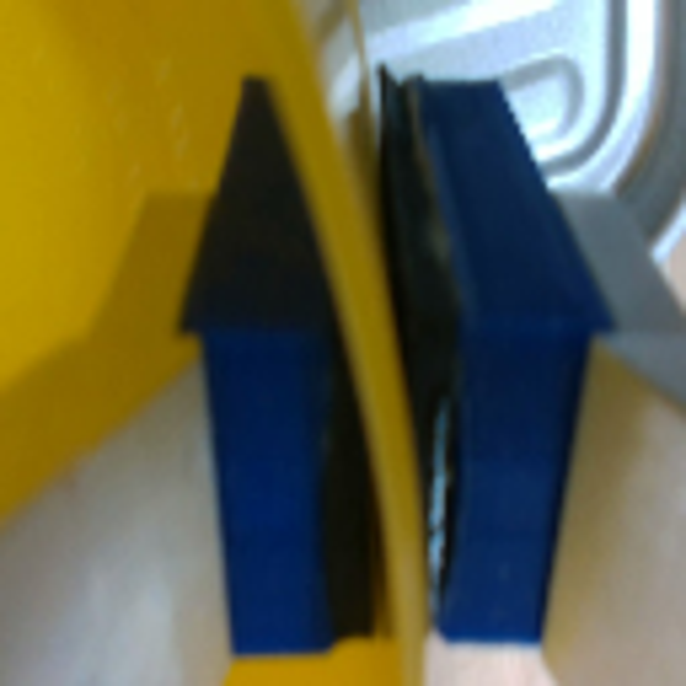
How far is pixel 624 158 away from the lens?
13.9 centimetres

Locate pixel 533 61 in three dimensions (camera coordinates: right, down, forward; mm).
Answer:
(38, -42, 133)

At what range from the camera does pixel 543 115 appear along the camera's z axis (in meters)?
0.136

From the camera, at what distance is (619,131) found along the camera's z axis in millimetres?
137

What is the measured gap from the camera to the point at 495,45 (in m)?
0.133

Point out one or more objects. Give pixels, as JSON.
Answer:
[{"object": "yellow dish", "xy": [109, 243]}]

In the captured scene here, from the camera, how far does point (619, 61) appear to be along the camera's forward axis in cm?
13.3

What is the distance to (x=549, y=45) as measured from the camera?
0.433 ft

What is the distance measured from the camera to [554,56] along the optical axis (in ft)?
0.435

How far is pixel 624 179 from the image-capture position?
14.1cm
